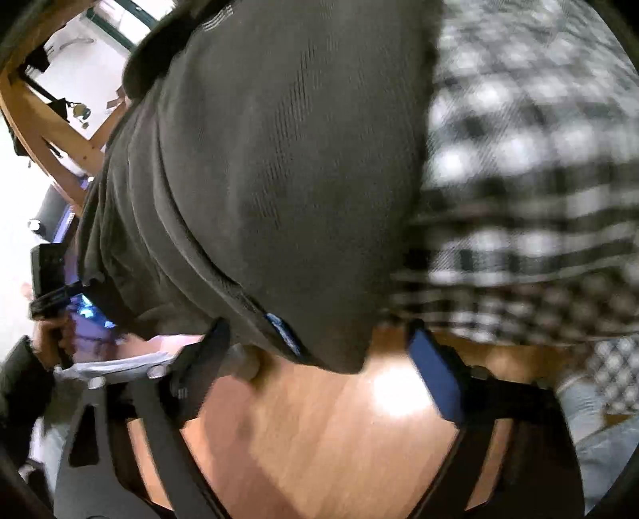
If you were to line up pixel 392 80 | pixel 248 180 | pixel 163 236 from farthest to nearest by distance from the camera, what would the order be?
pixel 163 236 → pixel 248 180 → pixel 392 80

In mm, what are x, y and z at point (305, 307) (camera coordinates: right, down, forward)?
(-8, 27, 134)

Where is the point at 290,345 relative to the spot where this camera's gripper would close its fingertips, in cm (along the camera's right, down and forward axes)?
(-2.0, 2.1, 2.5)

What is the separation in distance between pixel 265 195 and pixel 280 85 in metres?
0.054

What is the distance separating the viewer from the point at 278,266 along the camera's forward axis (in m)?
0.127

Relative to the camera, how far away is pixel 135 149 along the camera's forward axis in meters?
0.157

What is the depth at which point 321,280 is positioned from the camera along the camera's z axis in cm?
12.4

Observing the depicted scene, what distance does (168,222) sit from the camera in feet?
0.467

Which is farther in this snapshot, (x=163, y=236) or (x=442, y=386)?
(x=163, y=236)

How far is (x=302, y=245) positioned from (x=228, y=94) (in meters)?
0.089

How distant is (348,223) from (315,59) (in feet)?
0.254

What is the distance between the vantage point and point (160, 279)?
8.80 inches

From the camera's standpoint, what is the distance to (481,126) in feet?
0.211

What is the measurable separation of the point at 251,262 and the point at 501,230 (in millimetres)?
123

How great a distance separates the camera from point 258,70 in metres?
0.086

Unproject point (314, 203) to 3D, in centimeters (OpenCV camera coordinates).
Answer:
(-0.2, -2.4, 10.8)

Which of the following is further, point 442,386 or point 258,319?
point 258,319

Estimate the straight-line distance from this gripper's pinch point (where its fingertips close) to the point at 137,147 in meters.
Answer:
0.211

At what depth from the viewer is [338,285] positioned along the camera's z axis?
12.1cm

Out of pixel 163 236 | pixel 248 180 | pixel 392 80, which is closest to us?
pixel 392 80

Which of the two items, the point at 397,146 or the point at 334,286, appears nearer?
the point at 397,146

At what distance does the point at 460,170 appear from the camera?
0.076 metres

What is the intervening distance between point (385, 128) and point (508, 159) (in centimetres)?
4.9

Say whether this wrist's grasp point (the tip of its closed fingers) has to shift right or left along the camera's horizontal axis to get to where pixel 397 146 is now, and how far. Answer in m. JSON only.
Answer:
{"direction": "right", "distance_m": 0.030}

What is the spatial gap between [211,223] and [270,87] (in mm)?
80

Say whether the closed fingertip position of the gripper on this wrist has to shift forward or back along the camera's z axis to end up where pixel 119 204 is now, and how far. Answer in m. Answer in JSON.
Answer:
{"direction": "forward", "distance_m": 0.077}

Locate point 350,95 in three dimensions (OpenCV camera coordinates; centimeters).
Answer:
(1.3, -6.6, 8.3)
